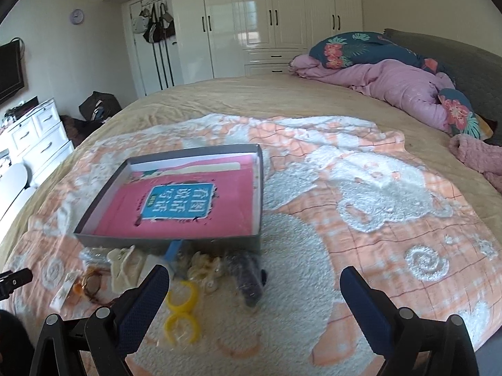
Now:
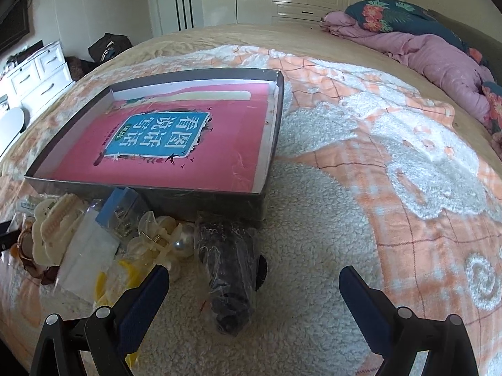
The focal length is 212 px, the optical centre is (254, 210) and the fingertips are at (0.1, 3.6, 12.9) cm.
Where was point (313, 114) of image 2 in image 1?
[286, 175]
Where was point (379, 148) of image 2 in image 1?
[333, 191]
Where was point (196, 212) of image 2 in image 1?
[224, 249]
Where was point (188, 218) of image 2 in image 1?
[217, 254]
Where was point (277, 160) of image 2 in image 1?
[264, 213]
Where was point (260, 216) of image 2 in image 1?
[259, 248]
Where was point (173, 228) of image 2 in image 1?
[212, 260]
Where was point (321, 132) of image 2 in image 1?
[291, 189]
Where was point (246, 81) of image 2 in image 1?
[235, 154]
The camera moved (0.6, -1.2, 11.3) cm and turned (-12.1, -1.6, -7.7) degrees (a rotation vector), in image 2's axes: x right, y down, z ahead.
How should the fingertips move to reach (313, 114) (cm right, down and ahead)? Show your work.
Match in image 1: (286, 175)
Lens distortion: too large to triangulate
Depth by eye ≈ 23.0 cm
Right of the camera ≈ 7.2 cm
Down from the camera ≈ -11.6 cm
Offset = (right, down, depth) - fingertips = (7.2, -11.6, 23.0) - (0.1, 3.6, 12.9) = (7.1, -15.2, 10.1) cm
Would the fingertips close on that exact spot? no
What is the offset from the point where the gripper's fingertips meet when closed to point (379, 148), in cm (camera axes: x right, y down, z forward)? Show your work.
Match in image 1: (333, 191)
Lens distortion: too large to triangulate
Depth by eye ≈ 20.0 cm
Right of the camera ≈ 14.0 cm
Down from the camera ≈ -6.9 cm
Offset = (right, down, depth) - fingertips = (14.0, -6.9, 20.0) - (0.1, 3.6, 12.9) = (13.9, -10.5, 7.1) cm
Would the fingertips close on that exact spot? no
